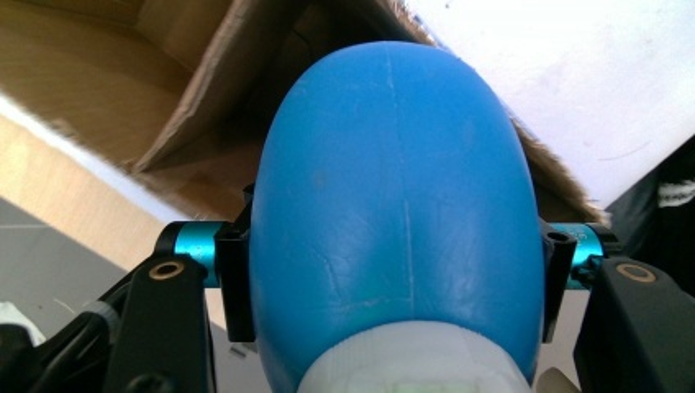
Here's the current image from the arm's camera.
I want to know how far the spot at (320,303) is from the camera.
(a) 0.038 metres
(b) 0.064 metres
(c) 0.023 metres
b
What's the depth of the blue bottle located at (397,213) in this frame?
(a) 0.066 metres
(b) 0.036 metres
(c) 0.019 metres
a
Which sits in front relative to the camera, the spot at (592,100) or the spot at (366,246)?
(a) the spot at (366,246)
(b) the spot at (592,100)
a
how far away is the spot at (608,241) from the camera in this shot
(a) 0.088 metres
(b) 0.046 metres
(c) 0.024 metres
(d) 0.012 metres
a
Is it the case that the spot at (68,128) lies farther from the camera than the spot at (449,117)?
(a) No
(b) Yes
b
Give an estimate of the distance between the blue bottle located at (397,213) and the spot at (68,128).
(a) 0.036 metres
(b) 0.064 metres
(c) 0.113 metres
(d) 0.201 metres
c
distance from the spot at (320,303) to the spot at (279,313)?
0.009 metres
